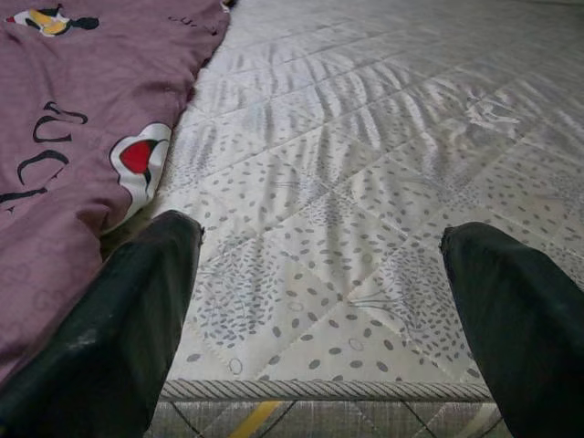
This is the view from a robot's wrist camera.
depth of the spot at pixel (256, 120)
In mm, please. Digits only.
483
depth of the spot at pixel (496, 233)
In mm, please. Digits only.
87
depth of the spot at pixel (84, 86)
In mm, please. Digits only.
447
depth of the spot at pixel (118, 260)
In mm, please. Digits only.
69
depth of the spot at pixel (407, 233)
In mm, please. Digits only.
355
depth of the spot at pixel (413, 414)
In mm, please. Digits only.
239
